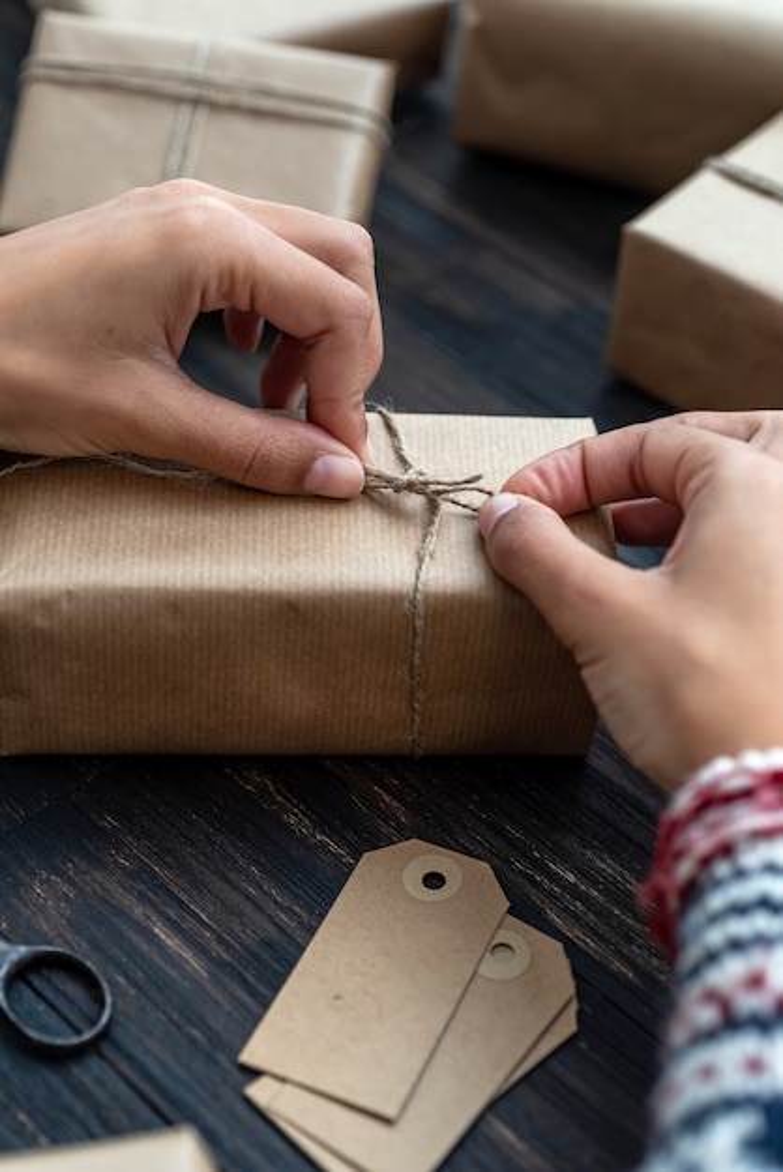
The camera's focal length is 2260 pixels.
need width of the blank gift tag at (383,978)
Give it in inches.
~1.8 inches.

